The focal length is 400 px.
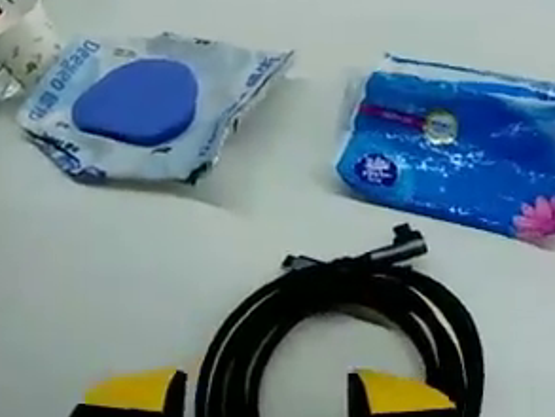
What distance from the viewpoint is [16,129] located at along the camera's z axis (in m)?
0.301

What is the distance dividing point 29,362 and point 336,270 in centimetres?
17.1

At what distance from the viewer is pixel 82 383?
0.553ft

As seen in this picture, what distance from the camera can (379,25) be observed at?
0.273m

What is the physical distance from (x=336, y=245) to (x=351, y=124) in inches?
2.70

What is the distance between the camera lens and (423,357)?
144 mm

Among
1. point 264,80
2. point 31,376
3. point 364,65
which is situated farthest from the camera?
point 364,65

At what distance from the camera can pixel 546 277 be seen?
0.501 ft

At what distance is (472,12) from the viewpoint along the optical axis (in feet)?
0.865

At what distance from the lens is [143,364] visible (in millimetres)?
170

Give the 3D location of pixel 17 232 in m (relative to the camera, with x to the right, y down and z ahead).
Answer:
(-0.176, 0.019, 0.232)

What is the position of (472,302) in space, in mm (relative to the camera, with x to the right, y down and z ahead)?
(85, 42, 156)

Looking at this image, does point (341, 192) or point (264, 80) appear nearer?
point (341, 192)

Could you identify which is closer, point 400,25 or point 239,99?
point 239,99

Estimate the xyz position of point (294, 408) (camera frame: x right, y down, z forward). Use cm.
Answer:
(0.8, 8.2, 14.9)

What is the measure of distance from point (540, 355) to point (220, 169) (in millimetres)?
190

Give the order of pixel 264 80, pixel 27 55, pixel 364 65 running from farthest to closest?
1. pixel 27 55
2. pixel 364 65
3. pixel 264 80

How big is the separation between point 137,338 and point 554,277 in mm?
199

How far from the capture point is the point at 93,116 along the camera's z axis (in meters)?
0.262

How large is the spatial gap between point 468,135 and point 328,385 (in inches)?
5.56

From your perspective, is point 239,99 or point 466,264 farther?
point 239,99

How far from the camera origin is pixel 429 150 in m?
0.196

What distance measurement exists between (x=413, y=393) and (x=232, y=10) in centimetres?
33.3
